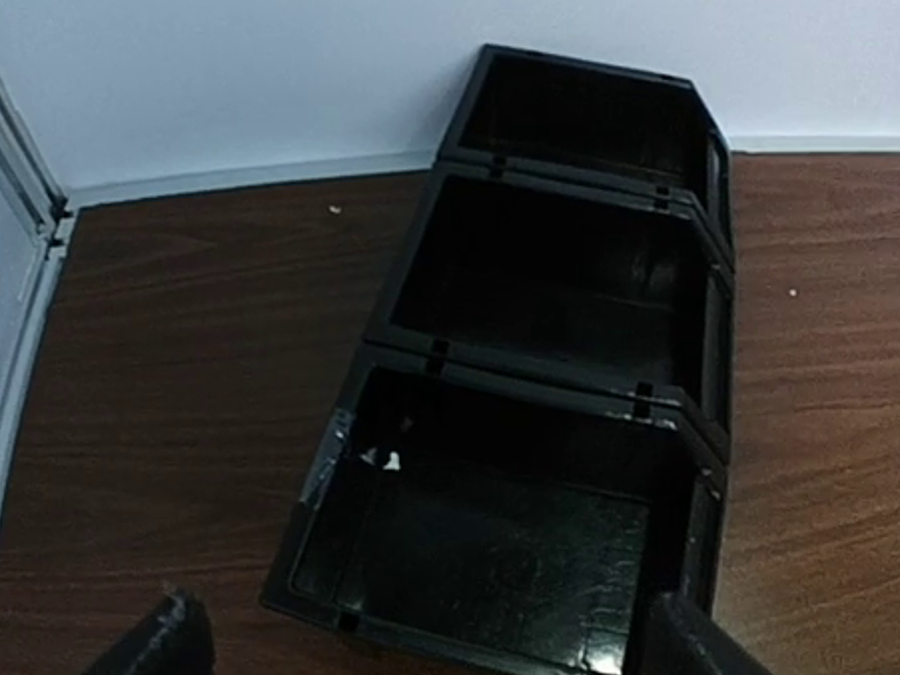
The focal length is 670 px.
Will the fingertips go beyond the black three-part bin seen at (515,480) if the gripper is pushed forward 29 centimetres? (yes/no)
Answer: Yes.
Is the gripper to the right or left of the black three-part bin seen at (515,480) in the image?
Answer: Left.
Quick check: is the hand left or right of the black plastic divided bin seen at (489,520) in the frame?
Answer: Left.
